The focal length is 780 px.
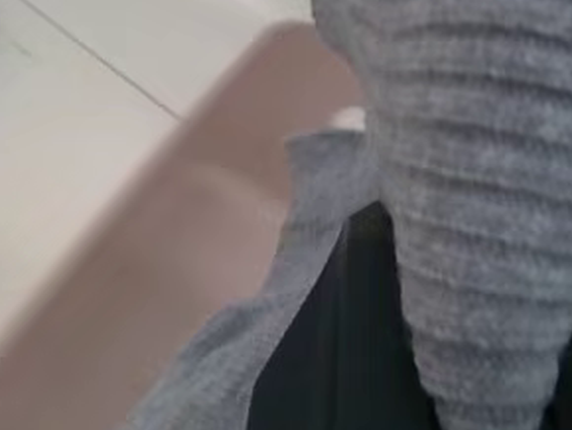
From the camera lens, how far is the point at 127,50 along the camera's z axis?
1.171ft

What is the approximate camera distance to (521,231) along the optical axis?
0.184 feet

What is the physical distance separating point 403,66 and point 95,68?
0.981 feet

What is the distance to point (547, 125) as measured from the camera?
0.054 meters

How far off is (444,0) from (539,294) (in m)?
0.024

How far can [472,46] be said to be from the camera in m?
0.056

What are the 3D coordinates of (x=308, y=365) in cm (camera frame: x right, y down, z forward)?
(0.2, 1.2, 6.5)

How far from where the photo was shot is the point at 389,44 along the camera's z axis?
6.6cm

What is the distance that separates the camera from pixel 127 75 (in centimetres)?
34.9

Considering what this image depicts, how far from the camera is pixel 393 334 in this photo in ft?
0.210

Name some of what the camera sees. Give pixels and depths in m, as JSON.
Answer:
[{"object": "grey socks", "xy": [537, 77], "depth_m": 0.053}]

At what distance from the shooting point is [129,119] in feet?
1.104

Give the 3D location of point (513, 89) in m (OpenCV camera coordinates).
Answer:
(0.017, -0.009, 0.054)

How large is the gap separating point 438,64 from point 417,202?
0.011 meters

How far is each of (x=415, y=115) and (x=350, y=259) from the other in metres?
0.018
